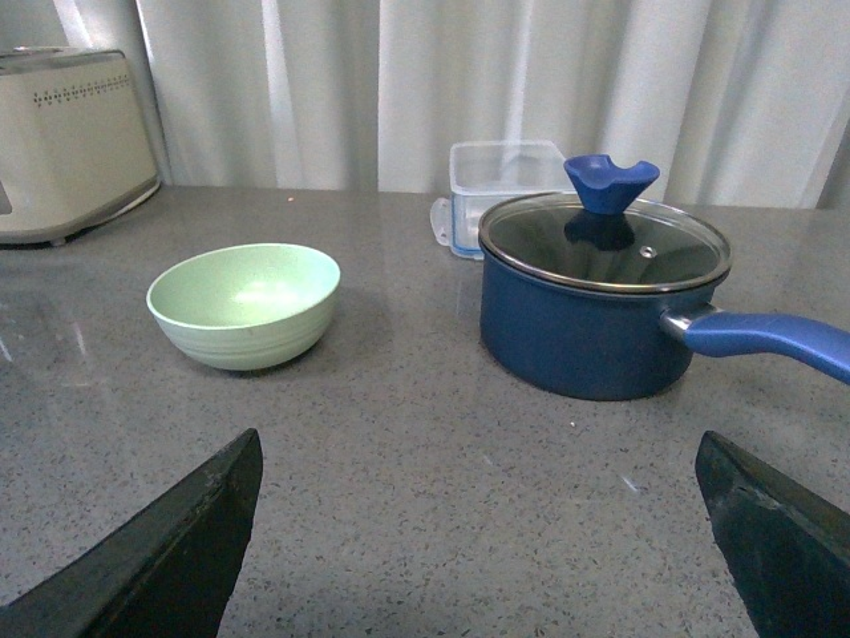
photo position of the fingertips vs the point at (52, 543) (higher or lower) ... Higher
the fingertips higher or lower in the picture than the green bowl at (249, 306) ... Lower
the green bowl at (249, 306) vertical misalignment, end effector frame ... 13.5 cm down
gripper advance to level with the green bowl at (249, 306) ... 31.0 cm
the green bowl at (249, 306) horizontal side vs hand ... Left
